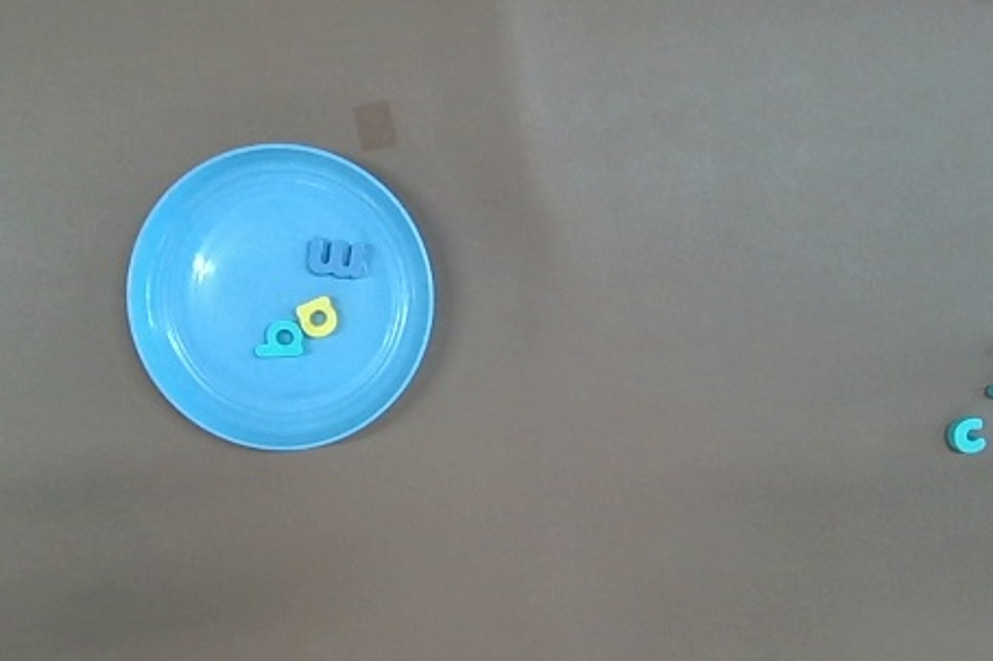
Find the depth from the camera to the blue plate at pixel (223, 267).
56.2 cm.

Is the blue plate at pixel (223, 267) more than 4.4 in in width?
Yep.

